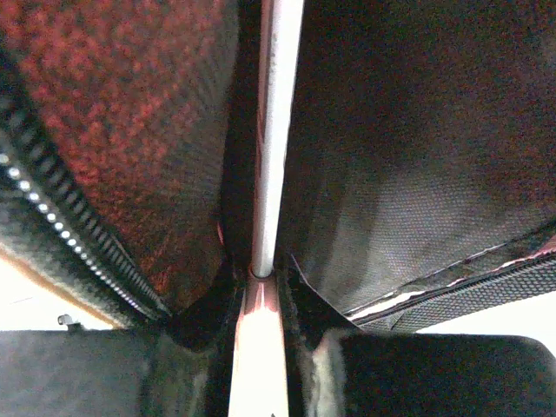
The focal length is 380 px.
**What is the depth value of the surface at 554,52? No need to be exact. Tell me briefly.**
13 cm.

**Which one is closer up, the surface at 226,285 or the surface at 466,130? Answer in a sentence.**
The surface at 226,285 sits closer.

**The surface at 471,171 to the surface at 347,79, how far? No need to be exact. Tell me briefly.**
Roughly 7 cm in a straight line.

